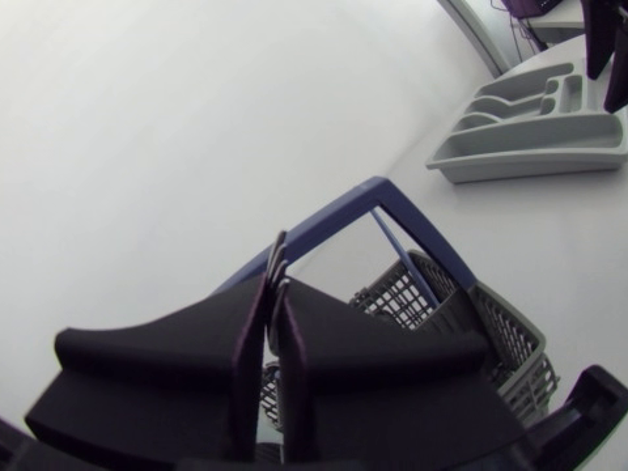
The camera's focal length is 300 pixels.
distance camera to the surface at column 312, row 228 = 13.4 centimetres
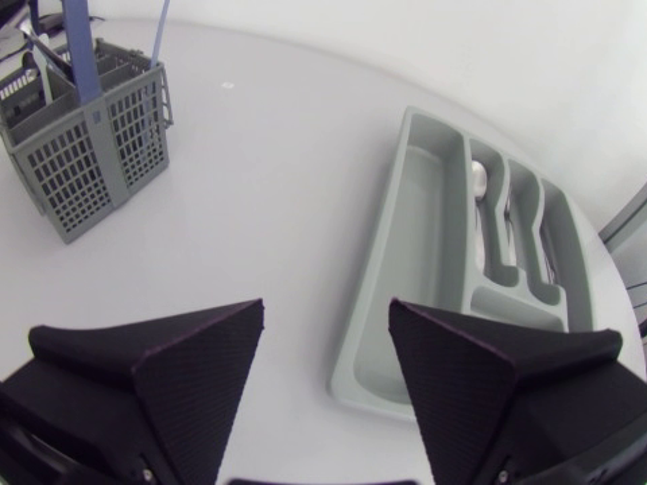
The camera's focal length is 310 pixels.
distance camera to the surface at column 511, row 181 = 38.2 centimetres
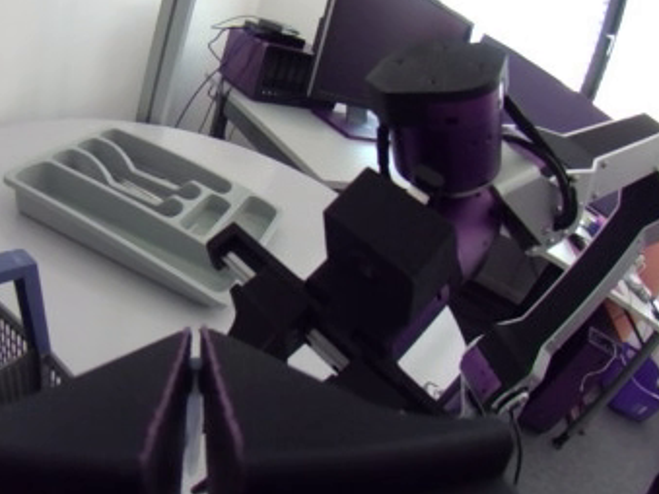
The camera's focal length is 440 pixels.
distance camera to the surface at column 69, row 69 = 86.2 centimetres
